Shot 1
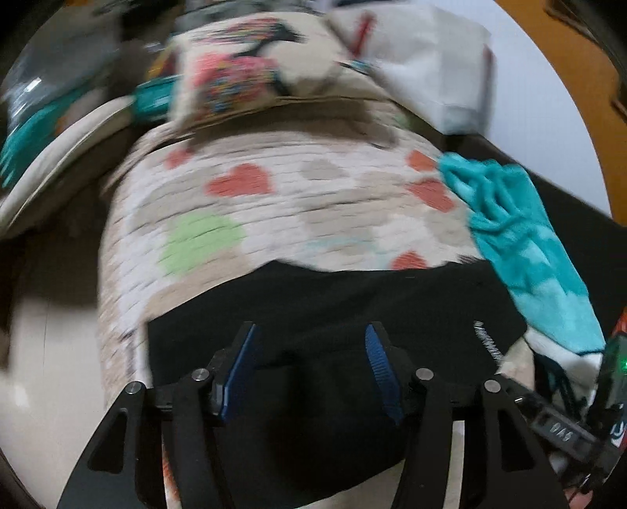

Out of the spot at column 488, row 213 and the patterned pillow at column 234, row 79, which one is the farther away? the spot at column 488, row 213
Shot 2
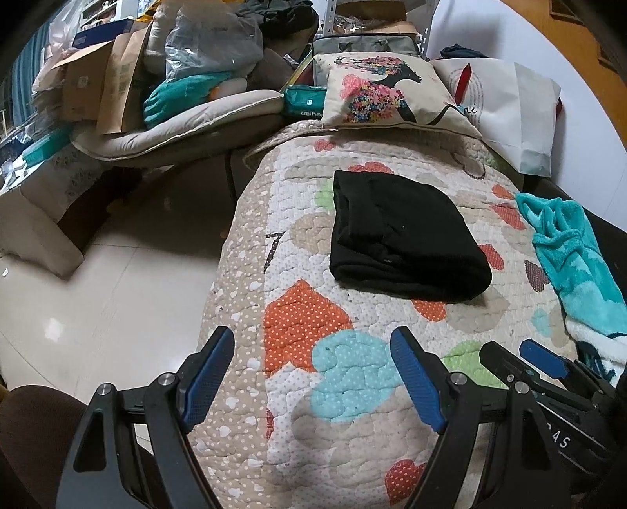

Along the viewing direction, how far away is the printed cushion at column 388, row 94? approx. 0.401 m
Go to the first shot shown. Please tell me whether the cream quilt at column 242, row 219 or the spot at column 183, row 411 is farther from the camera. the cream quilt at column 242, row 219
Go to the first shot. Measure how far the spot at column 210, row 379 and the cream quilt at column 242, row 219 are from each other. approx. 0.230 m
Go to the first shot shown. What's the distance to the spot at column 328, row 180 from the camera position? approx. 0.345 m
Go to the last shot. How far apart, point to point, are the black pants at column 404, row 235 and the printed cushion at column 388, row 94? approx. 0.374 m
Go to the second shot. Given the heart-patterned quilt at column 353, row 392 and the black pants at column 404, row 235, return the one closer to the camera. the heart-patterned quilt
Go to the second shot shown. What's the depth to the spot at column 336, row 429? approx. 0.157 m
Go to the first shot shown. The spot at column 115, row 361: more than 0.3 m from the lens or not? nope
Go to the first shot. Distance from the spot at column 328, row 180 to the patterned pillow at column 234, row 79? approx. 0.224 m
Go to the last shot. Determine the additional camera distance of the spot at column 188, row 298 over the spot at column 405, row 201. approx. 0.341 m
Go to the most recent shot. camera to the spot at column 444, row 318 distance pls approx. 0.233 m
